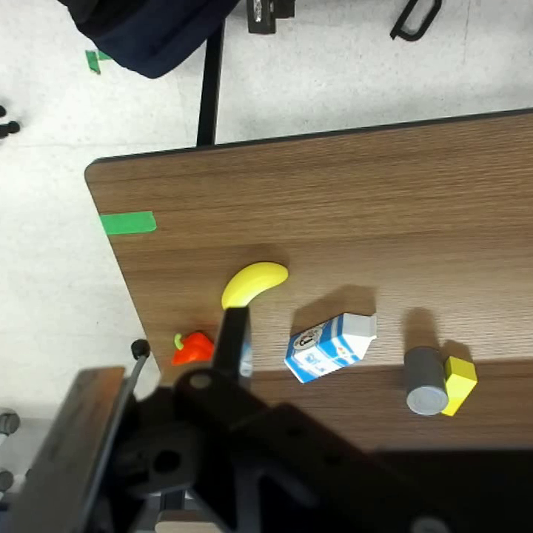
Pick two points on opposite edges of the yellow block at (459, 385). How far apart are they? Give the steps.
Real span: about 5.6 cm
Opposite edges: (457, 410), (462, 359)
Span in the image = sqrt((462 - 457)^2 + (410 - 359)^2) = 51 px
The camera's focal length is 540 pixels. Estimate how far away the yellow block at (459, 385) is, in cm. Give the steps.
Depth = focal length * real span / span in the image = 540 * 5.6 / 51 = 59.3 cm
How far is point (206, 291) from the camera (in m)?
0.615
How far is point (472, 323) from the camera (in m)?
0.593
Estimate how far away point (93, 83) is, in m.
1.299
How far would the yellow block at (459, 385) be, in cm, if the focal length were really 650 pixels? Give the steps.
Depth = focal length * real span / span in the image = 650 * 5.6 / 51 = 71.4 cm
